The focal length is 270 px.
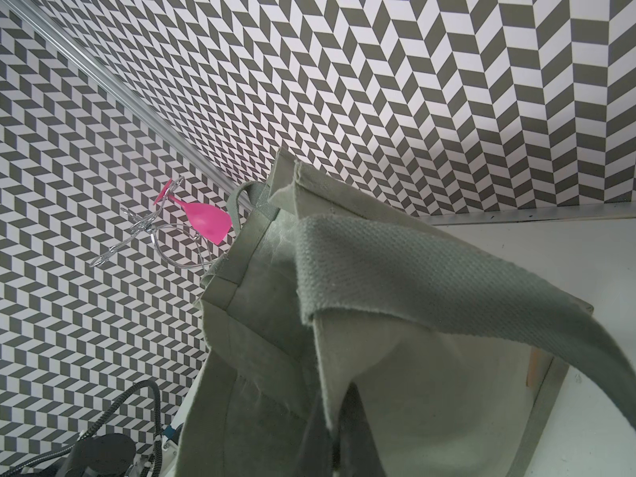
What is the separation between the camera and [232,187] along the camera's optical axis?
85.5 centimetres

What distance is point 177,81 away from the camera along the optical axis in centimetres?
55.7

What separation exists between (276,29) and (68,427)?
37.41 inches

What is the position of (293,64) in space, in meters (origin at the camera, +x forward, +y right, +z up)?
(0.403, -0.037, 0.241)

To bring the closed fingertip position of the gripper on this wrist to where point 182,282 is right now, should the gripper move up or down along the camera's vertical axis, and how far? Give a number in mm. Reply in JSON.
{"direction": "down", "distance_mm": 80}

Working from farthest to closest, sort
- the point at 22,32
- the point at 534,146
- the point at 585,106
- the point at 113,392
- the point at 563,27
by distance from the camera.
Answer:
the point at 113,392 > the point at 22,32 > the point at 534,146 > the point at 585,106 > the point at 563,27

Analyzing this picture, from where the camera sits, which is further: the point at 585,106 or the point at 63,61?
the point at 63,61

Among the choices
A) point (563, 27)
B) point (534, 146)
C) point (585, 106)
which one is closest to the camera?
point (563, 27)

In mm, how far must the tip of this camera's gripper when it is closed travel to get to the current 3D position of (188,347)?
915

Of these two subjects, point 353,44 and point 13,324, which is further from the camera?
point 13,324

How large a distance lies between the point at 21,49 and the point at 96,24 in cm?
19.9

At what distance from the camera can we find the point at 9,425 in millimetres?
571

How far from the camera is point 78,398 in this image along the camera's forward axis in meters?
0.66

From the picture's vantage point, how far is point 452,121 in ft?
1.20

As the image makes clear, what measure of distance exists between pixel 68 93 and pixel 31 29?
120 millimetres

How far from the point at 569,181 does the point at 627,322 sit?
0.554 ft

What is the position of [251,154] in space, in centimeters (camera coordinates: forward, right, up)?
(65.5, -16.2, 19.2)

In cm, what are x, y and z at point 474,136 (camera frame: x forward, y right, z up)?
(37.1, 21.2, 12.8)

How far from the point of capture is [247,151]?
2.142 ft

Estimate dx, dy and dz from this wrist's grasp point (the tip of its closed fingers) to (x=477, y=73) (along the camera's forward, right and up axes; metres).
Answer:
(0.216, 0.181, 0.226)

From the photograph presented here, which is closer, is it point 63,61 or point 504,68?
point 504,68

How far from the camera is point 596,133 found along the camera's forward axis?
30.5 centimetres

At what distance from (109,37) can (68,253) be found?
0.46 meters

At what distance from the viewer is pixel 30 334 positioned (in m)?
0.59

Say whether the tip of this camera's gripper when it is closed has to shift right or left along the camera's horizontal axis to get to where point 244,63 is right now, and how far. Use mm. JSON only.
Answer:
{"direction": "left", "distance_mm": 119}

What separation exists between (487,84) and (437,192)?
185 millimetres

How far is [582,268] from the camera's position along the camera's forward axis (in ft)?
1.12
